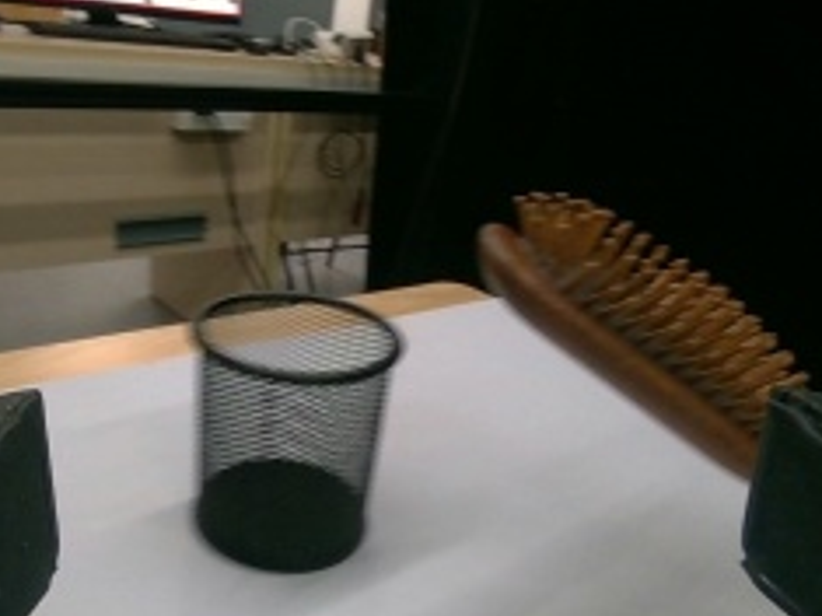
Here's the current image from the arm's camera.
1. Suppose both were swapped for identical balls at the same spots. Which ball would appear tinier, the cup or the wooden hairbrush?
the cup
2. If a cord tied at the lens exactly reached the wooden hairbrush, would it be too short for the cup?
yes
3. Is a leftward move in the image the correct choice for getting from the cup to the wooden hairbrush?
no
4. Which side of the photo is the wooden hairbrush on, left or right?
right
